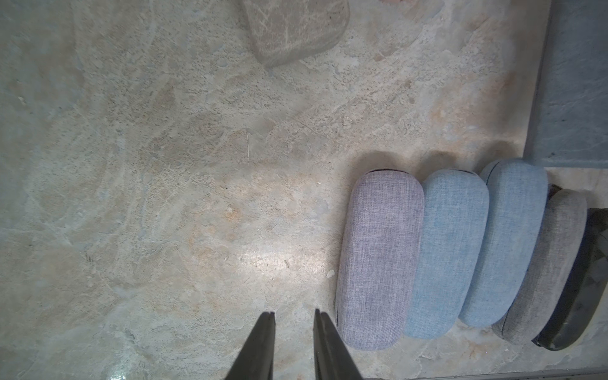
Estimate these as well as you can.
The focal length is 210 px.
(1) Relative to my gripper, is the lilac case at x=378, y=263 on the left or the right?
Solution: Right, no doubt.
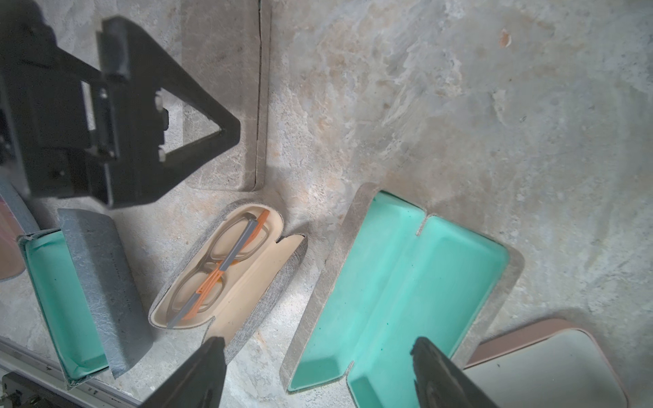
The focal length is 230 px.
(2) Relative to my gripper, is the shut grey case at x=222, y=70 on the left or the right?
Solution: Left, no doubt.
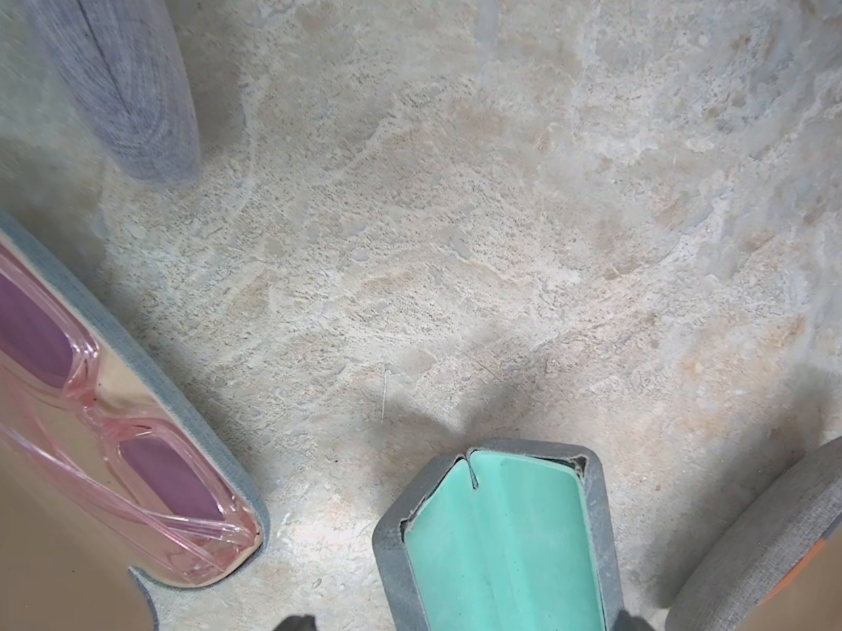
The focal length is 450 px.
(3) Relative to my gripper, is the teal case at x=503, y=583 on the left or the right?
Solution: Right, no doubt.
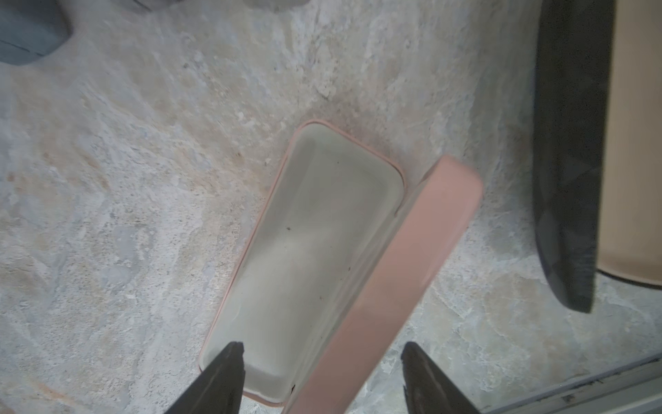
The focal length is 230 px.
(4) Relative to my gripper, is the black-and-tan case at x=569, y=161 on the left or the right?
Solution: Right, no doubt.
